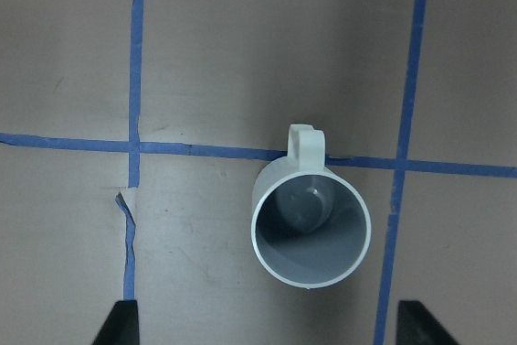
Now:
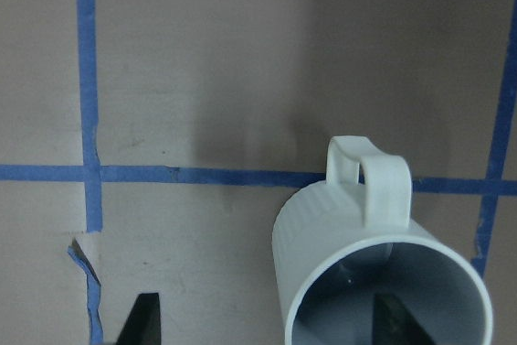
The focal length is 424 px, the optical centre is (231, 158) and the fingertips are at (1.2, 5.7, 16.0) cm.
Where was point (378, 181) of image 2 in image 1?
[305, 142]
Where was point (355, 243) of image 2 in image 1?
[290, 175]
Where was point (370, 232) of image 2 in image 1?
[299, 170]
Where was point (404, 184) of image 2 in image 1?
[321, 145]
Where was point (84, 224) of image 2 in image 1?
[127, 182]
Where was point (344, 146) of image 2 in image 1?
[294, 127]
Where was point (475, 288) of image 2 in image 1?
[361, 208]
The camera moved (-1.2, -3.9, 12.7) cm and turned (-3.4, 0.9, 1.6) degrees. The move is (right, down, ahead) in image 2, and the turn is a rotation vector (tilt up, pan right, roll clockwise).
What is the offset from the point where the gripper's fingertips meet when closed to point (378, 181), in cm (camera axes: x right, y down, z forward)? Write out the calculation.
Same point in image 1: (305, 142)
Lens distortion: small
Without the rotation = (305, 142) rotated by (3.4, -0.9, -1.6) degrees = (298, 115)
Shift in x = 298 - 378 = -80 px
Pixels from centre = 298 - 231 = 67 px
Depth = (focal length · move right - pixels from centre · move ahead) / shift = (424 · (-1.2) - 67 · 12.7) / (-80) = (-508.8 - 850.9) / (-80) = -1359.7 / (-80) = 17.0 cm
Right of the camera = (x - centre x) · depth / focal length = (378 - 231) · 17.0 / 424 = 5.9 cm
Down from the camera = (y - centre y) · depth / focal length = (181 - 158) · 17.0 / 424 = 0.9 cm
From the fingertips = (right, down, depth) - fingertips = (5.9, 0.9, 17.0) - (1.2, 5.7, 16.0) = (4.7, -4.8, 1.0) cm
Would the fingertips close on that exact spot? no
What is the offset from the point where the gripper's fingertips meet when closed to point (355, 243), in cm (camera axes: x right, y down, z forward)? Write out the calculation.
Same point in image 1: (290, 175)
Lens distortion: small
Without the rotation = (290, 175) rotated by (3.4, -0.9, -1.6) degrees = (283, 148)
Shift in y = 148 - 243 = -95 px
Pixels from centre = 148 - 158 = -10 px
Depth = (focal length · move down - pixels from centre · move ahead) / shift = (424 · (-3.9) - (-10) · 12.7) / (-95) = (-1653.6 - (-127)) / (-95) = -1526.6 / (-95) = 16.1 cm
Right of the camera = (x - centre x) · depth / focal length = (355 - 231) · 16.1 / 424 = 4.7 cm
Down from the camera = (y - centre y) · depth / focal length = (243 - 158) · 16.1 / 424 = 3.2 cm
From the fingertips = (right, down, depth) - fingertips = (4.7, 3.2, 16.1) - (1.2, 5.7, 16.0) = (3.5, -2.5, 0.1) cm
Would the fingertips close on that exact spot? no
